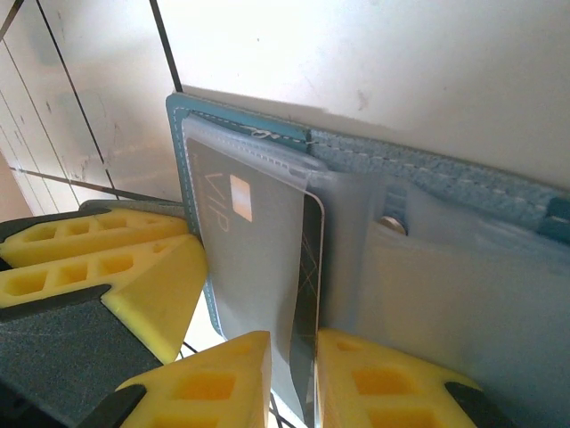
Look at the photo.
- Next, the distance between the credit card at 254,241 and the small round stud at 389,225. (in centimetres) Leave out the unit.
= 4
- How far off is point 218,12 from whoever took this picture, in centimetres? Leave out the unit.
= 8
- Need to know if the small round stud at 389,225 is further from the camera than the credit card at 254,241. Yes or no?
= No.
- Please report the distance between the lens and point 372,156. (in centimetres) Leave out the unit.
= 7
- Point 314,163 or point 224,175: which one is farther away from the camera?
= point 224,175
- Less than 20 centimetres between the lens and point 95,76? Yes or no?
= Yes.
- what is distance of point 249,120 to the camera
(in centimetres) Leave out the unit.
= 8
